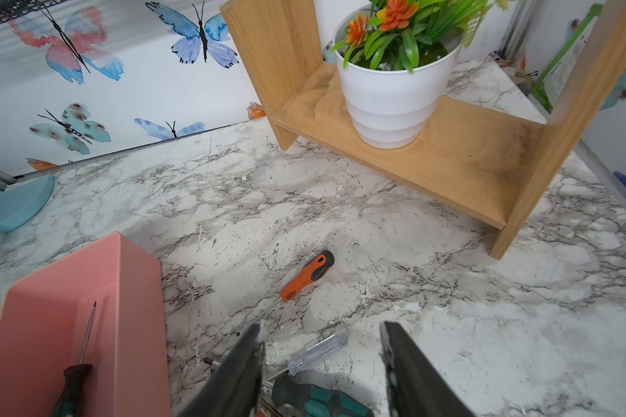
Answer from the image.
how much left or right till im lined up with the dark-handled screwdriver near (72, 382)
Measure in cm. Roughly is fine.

30 left

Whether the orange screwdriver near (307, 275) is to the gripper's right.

no

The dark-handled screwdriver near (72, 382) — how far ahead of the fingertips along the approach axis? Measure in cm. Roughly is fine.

11

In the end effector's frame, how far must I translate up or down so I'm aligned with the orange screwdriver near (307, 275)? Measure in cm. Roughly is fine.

13 down

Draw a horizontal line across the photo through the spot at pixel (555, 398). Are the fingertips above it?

yes

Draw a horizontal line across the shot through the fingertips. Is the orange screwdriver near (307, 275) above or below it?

above

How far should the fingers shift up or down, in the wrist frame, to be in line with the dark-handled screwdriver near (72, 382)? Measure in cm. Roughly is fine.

23 down

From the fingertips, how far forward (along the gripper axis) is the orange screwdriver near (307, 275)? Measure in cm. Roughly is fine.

18

